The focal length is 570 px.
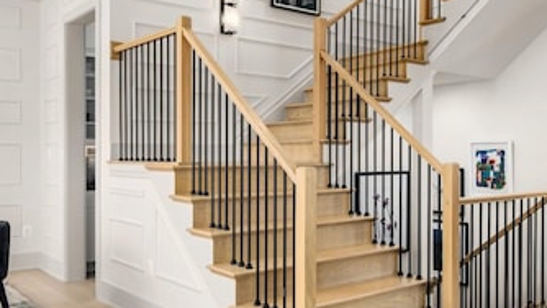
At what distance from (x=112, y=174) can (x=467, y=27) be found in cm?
348

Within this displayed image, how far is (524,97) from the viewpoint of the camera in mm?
6045

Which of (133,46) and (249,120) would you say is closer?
(249,120)

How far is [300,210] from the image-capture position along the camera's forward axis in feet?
9.66

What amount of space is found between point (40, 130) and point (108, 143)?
1836mm

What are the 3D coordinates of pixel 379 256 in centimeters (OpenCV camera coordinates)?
(76, 73, 404)

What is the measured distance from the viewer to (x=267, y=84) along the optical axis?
5844 millimetres

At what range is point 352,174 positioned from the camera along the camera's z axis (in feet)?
15.5

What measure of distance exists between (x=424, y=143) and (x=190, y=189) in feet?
8.39

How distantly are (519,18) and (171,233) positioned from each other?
3.94 m

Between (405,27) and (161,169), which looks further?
(405,27)

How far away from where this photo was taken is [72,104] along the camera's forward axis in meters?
5.76

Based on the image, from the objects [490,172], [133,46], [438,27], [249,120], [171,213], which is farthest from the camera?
[490,172]

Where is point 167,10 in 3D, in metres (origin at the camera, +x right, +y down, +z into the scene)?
(-0.94, -1.29, 5.19)

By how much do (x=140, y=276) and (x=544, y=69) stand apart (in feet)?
14.7

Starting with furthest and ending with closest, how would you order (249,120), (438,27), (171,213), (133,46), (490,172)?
(490,172)
(438,27)
(133,46)
(171,213)
(249,120)

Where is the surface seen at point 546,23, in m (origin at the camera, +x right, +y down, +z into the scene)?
(2.82, -1.35, 5.71)

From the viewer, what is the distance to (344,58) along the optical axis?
6157 millimetres

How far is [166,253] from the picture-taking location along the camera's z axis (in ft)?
13.2

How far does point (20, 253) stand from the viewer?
6297mm

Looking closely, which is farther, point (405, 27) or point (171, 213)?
point (405, 27)

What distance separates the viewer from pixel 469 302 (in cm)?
405

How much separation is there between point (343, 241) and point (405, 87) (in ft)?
6.57
